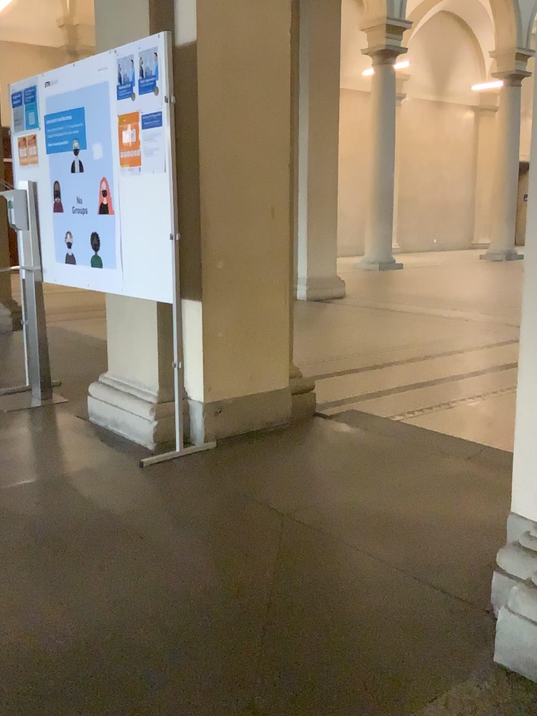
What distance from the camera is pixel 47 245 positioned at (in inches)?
172

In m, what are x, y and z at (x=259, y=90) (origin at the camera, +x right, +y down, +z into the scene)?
(-0.05, -1.32, 3.66)

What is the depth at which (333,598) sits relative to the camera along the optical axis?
90.9 inches

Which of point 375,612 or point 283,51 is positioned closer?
point 375,612

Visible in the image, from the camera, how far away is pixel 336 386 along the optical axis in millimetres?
4840

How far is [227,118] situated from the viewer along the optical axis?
3.60 meters

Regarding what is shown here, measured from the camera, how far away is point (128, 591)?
7.69ft

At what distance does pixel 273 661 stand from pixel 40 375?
122 inches

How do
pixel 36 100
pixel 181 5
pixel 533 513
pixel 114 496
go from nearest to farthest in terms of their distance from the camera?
1. pixel 533 513
2. pixel 114 496
3. pixel 181 5
4. pixel 36 100

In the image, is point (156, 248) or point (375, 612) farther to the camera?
point (156, 248)

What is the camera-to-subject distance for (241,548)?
8.66ft

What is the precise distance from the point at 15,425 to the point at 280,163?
200 cm

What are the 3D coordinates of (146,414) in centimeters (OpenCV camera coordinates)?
(-62, 28, 381)

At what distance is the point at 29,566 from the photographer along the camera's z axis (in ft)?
8.20

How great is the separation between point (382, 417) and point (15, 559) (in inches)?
88.3

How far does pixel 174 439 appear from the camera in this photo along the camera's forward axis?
366cm

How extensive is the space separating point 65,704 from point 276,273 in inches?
99.3

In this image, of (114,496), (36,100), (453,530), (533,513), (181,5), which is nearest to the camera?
(533,513)

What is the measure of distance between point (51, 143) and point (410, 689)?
11.3 feet

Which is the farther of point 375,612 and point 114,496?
point 114,496

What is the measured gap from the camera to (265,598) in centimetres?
231

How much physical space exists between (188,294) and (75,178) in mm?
991

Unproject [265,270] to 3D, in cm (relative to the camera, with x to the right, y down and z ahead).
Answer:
(-1, -46, 390)
